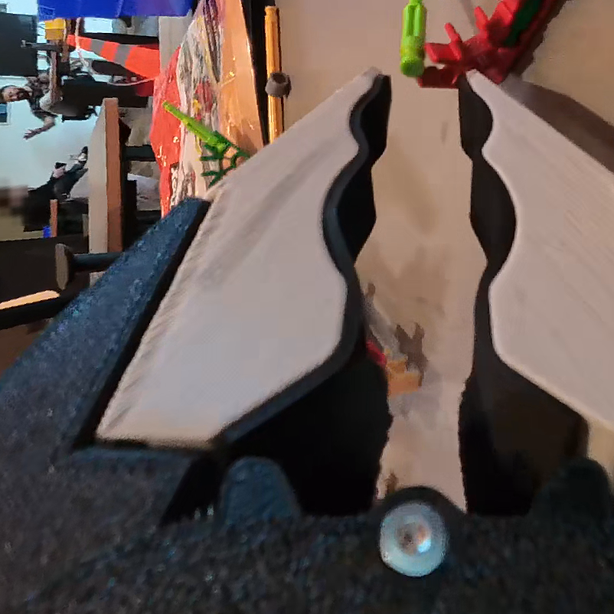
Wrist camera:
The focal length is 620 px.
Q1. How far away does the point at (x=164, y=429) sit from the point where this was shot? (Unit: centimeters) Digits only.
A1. 7.3

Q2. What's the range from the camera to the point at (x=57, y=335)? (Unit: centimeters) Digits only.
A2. 8.4

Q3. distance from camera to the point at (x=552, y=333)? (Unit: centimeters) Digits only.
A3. 7.2

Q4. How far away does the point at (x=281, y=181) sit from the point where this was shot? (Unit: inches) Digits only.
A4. 3.9

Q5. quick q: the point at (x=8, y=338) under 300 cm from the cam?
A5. yep

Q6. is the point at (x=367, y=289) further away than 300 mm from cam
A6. nope

